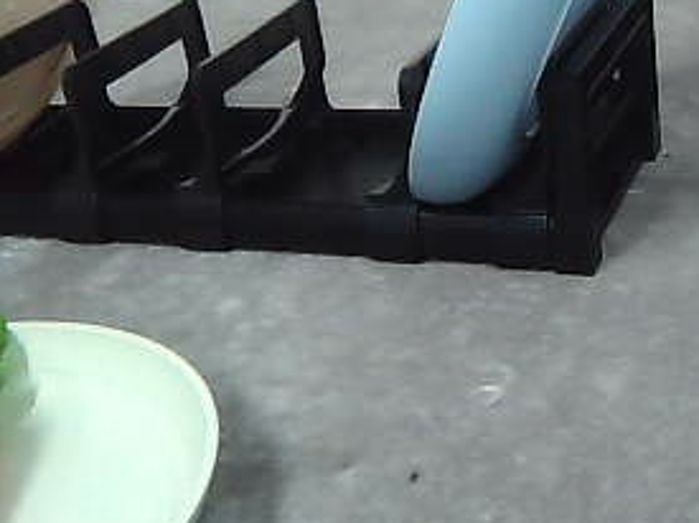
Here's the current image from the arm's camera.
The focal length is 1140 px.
Input: How far off is the plate @ [80, 503] from whoever took this picture (inches)?
Output: As far as I can tell, the plate @ [80, 503] is 14.1 in from the camera.
Input: Tell me how far into the scene the spot at [166, 397] sits, measured from the camera. Answer in inches.
Output: Relative to the camera, the spot at [166, 397] sits at a depth of 14.9 in.
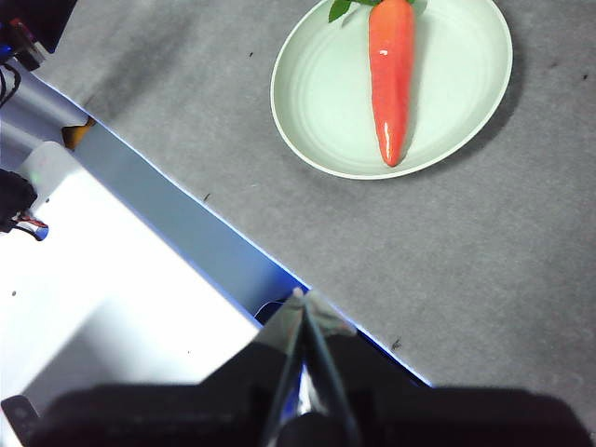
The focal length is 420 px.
Input: How far off is the spot at [311, 325] from whoever took this picture (inches)?
Output: As far as I can tell, the spot at [311, 325] is 4.3 in from the camera.
Input: Tell me how far into the scene the carrot @ [391, 75] sits, measured from the camera. Answer in inches.
Output: Relative to the camera, the carrot @ [391, 75] sits at a depth of 13.3 in.
